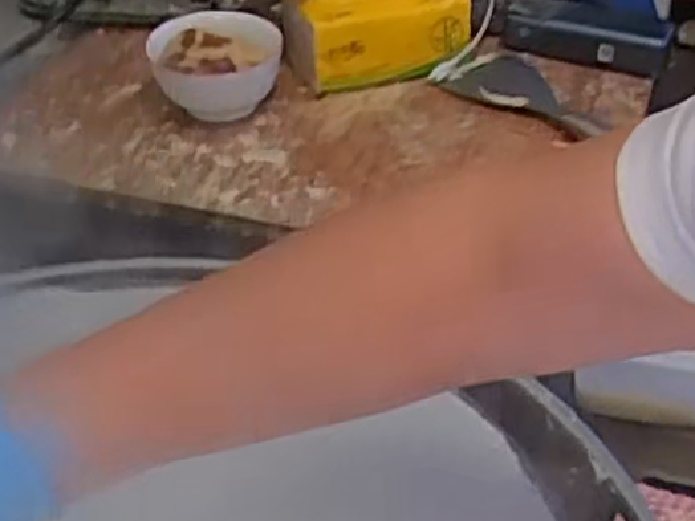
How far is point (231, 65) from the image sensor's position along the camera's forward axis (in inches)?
35.77

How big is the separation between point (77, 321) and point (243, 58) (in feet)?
1.036

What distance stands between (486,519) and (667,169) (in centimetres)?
29.4

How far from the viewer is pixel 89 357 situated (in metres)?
0.367

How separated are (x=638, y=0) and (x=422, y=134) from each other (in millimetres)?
304

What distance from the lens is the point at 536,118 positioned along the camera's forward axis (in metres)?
0.885

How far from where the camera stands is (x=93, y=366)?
14.32 inches

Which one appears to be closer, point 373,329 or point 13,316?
point 373,329

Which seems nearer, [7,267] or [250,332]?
[250,332]

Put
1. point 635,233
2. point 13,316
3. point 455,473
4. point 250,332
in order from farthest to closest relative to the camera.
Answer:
point 13,316, point 455,473, point 250,332, point 635,233

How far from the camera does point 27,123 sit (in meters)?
0.926

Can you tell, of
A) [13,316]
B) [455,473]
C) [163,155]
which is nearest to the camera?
[455,473]

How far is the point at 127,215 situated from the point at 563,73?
0.427m

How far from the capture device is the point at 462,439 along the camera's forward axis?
60.3 centimetres

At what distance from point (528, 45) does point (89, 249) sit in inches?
17.81

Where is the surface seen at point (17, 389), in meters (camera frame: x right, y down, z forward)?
(-0.113, 0.044, 0.353)

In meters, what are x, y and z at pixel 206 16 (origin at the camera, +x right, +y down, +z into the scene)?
(-0.127, -0.221, 0.934)

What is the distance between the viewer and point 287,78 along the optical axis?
965mm

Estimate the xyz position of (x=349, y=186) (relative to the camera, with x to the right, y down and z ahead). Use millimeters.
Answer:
(2, -61, 834)

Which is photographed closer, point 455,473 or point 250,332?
point 250,332

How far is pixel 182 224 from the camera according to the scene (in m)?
0.819

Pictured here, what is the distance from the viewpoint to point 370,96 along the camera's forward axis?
927 millimetres

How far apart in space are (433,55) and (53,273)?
0.390m
